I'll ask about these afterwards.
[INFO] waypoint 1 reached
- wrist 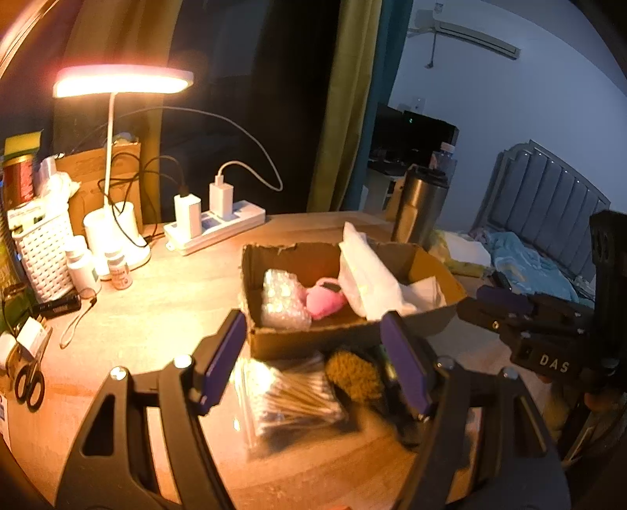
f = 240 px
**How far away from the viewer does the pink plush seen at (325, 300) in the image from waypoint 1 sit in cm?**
26.6 cm

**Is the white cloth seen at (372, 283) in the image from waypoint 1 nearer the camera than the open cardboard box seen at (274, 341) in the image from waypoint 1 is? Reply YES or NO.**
NO

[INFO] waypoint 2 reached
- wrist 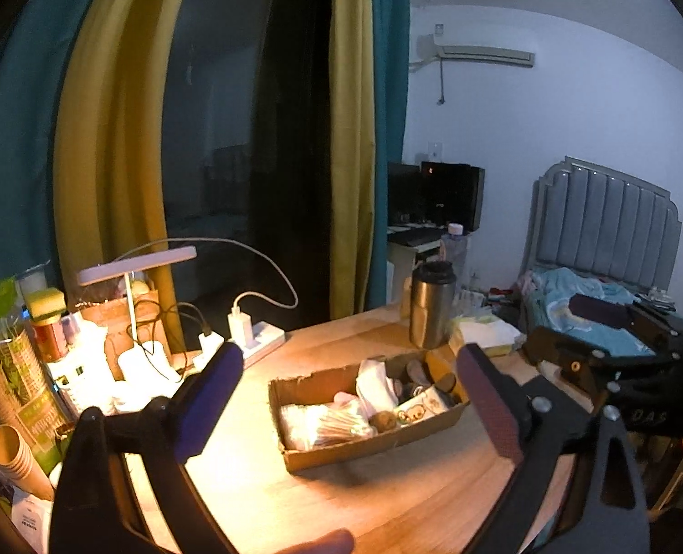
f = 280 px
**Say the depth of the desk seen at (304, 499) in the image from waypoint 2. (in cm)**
25.2 cm

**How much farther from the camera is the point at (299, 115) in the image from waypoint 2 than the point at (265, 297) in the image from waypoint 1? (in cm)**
76.5 cm

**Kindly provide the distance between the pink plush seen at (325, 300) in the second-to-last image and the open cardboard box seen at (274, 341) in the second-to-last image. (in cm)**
9.5 cm

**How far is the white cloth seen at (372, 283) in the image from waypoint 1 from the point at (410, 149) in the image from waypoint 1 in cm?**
172.7 cm

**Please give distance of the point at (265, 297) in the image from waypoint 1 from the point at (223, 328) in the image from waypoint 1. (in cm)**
15.6 cm

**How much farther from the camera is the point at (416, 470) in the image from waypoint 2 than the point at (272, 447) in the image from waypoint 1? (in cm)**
14.3 cm

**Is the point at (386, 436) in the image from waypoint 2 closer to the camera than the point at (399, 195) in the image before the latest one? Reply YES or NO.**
YES

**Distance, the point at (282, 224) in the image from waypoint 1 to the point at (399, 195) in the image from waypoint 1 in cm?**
24.5 cm

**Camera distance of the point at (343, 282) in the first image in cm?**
27.3 cm

